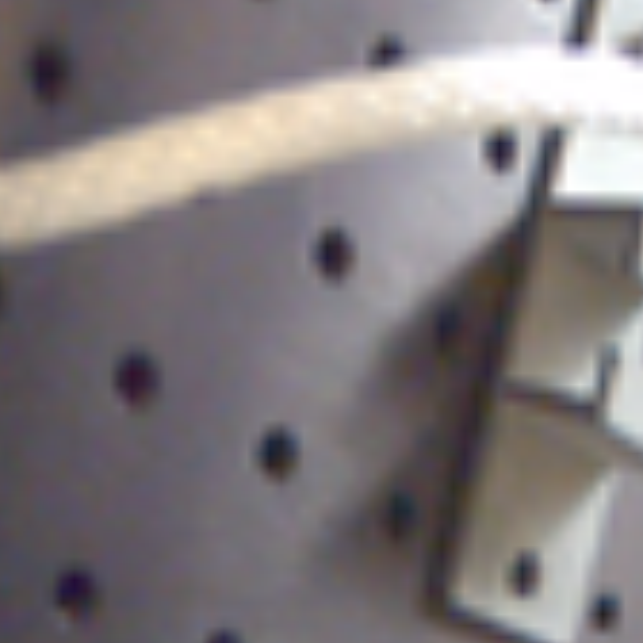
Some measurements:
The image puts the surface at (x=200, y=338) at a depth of 17.5 centimetres.
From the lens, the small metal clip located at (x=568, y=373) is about 20.1 centimetres away.
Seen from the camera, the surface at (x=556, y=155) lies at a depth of 20.3 centimetres.
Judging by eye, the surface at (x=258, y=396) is 18.0 centimetres from the camera.
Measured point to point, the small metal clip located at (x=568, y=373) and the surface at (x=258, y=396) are 5.5 centimetres apart.
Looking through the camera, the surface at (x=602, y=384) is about 17.9 centimetres away.
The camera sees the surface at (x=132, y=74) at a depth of 16.7 centimetres.
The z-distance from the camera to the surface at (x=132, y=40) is 16.7 centimetres.
